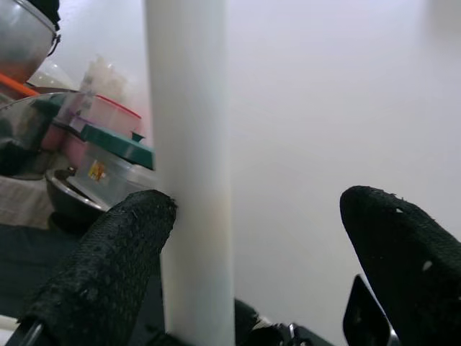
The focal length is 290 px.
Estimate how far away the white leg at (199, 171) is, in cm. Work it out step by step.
Actual size ≈ 2.7 cm
Edges: (156, 173), (229, 171)
Apparent size = √((229 − 156)² + (173 − 171)²) = 73 px
Depth = focal length × actual size ÷ apparent size = 290 × 2.7 ÷ 73 = 10.7 cm
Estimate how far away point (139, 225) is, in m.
0.076
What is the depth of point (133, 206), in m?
0.080
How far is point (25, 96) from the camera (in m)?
0.928
